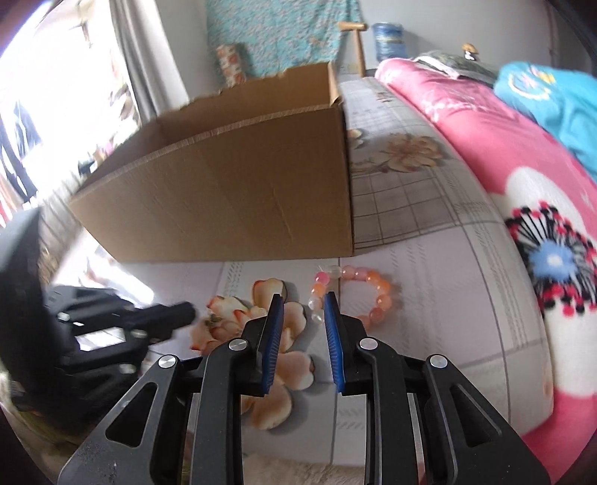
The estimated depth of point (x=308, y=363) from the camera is 13.7 cm.
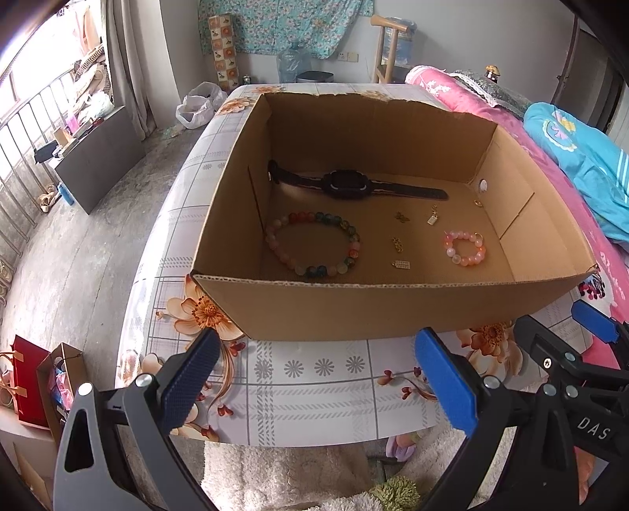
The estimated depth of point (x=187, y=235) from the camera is 24.7 cm.
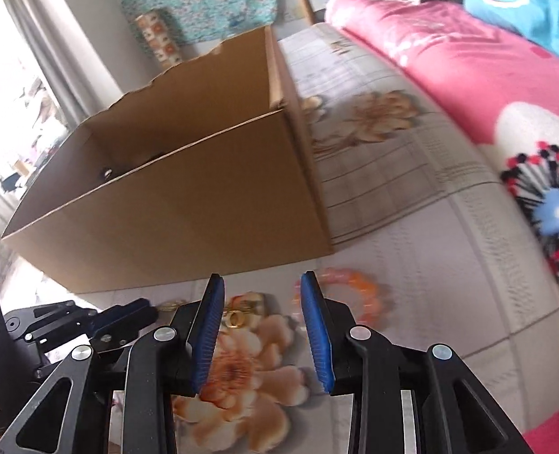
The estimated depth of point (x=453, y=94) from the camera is 22.8 cm.
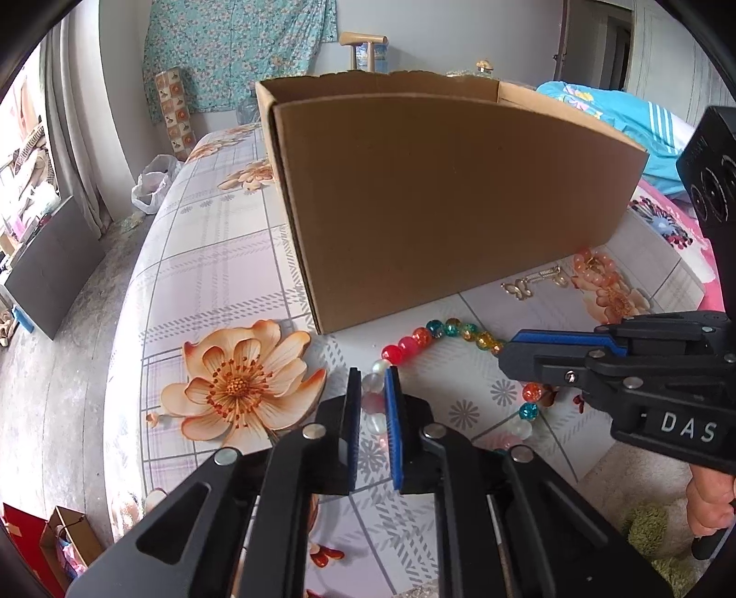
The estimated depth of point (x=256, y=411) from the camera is 12.3 cm.
